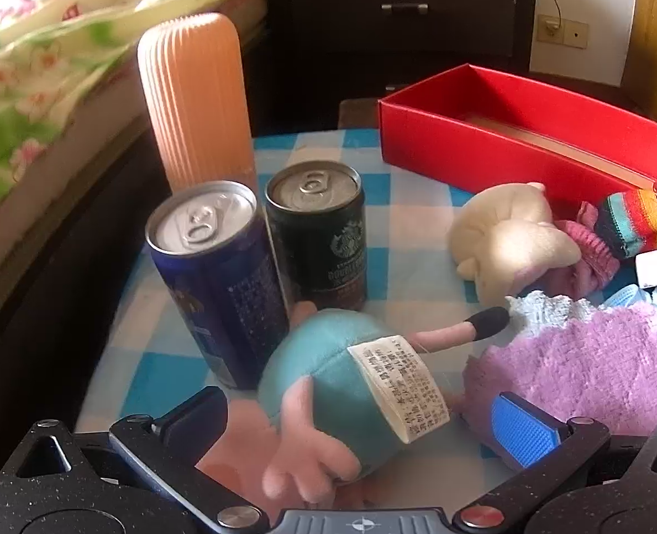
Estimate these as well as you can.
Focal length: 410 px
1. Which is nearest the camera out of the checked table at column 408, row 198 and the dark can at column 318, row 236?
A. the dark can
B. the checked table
A
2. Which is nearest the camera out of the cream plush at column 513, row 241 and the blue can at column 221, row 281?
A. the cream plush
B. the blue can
B
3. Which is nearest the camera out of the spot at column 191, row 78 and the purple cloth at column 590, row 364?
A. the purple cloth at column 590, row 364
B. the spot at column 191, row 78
A
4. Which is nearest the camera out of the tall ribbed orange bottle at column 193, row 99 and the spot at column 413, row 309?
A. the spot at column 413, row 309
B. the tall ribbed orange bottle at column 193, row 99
B
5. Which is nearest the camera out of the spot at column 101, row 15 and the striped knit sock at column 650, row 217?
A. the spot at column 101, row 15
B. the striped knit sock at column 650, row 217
B
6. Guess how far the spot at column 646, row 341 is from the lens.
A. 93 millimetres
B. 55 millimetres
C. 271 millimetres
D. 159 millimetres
D
